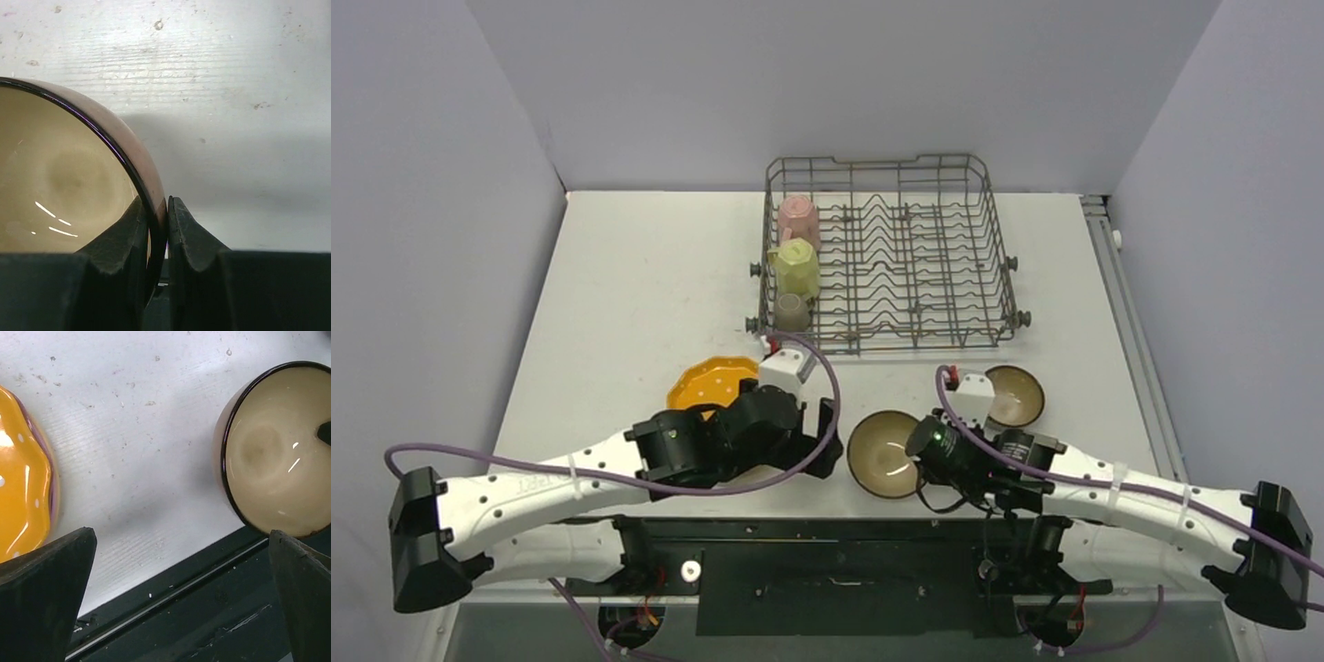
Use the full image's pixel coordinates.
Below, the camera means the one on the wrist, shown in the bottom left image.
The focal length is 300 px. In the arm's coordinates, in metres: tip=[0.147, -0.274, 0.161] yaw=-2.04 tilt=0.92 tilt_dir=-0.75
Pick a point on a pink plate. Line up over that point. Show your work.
Pink plate: at (54, 493)
Going straight down, the gripper lands at: (134, 514)
Gap right in the image ≈ -0.069 m
Gap up in the image ≈ 0.019 m
Image right, in the arm's axes = (cos(yaw), sin(yaw)) = (cos(-2.04), sin(-2.04)) = (-0.452, -0.892)
Image up, in the arm's axes = (-sin(yaw), cos(yaw)) = (0.892, -0.452)
Move = gap right × image right + gap up × image up = -0.069 × (-0.452, -0.892) + 0.019 × (0.892, -0.452) = (0.048, 0.053) m
New position = tip + move = (0.147, -0.274) + (0.048, 0.053) = (0.195, -0.221) m
Length of the move = √(0.048² + 0.053²) = 0.072 m
Lined up already (within 0.02 m)? 0.072 ≥ 0.02, so no
